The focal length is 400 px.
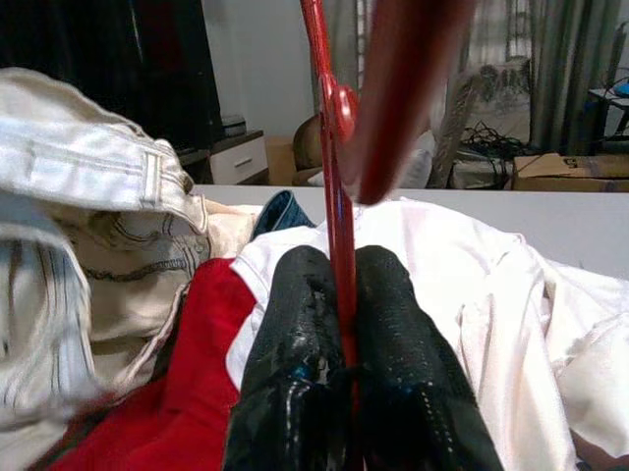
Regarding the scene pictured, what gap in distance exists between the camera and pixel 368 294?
0.075 metres

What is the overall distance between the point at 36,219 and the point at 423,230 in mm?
254

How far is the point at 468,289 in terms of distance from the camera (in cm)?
24.4

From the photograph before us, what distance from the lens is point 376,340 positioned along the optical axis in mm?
65

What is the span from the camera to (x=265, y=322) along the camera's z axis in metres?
0.070

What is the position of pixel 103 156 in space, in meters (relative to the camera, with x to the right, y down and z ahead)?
(-0.141, -0.053, 0.277)

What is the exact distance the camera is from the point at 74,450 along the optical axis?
0.240 meters

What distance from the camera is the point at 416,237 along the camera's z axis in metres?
0.268

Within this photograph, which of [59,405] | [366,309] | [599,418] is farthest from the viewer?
[59,405]

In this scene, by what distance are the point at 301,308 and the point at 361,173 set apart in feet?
0.081

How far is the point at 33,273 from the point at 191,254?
160 mm

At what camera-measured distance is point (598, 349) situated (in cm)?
21.0

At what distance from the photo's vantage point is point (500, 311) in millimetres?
221

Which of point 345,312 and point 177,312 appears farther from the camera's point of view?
point 177,312

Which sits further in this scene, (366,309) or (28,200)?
(28,200)

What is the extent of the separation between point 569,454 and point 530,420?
17 millimetres

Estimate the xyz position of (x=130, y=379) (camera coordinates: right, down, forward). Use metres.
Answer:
(-0.120, 0.098, 0.270)
